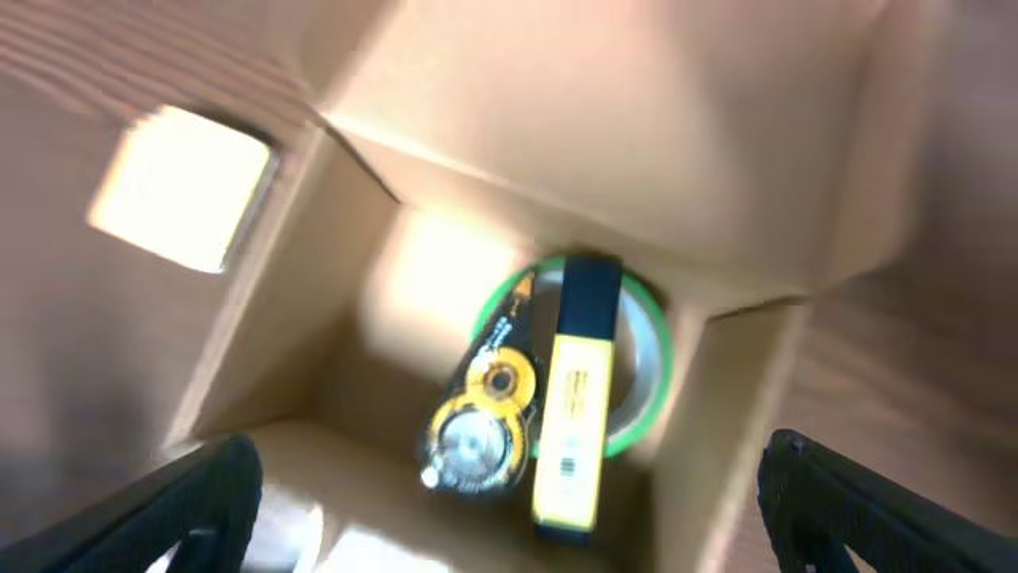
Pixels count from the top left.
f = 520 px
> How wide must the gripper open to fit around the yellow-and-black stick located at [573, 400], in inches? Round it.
1 inch
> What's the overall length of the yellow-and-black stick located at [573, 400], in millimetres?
115 millimetres
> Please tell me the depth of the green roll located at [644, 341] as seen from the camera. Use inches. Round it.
9 inches
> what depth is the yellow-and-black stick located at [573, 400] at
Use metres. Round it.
0.21 metres
